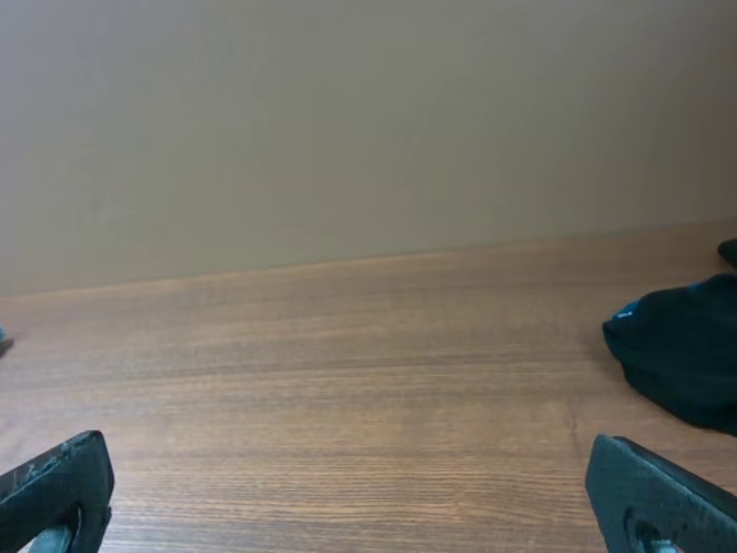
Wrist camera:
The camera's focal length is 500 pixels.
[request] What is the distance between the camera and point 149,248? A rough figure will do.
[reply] 672 millimetres.
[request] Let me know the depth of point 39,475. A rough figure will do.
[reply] 72 millimetres.
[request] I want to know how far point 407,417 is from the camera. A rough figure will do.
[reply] 368 millimetres.
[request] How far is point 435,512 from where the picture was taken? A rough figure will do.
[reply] 294 millimetres.
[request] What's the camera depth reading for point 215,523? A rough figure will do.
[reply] 310 millimetres.
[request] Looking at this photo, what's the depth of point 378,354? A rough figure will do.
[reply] 445 millimetres.
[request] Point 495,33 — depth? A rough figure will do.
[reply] 493 millimetres.
